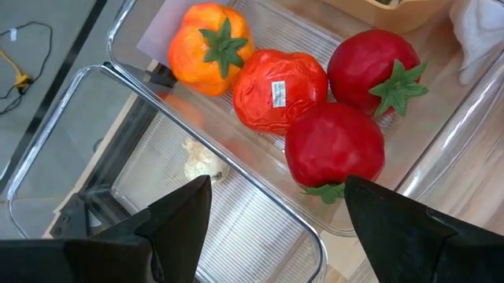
With x right, y down, z forward as the camera axes, give the position of the orange pepper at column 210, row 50 relative to the gripper's fingertips in mm. -> (-47, -97, 102)
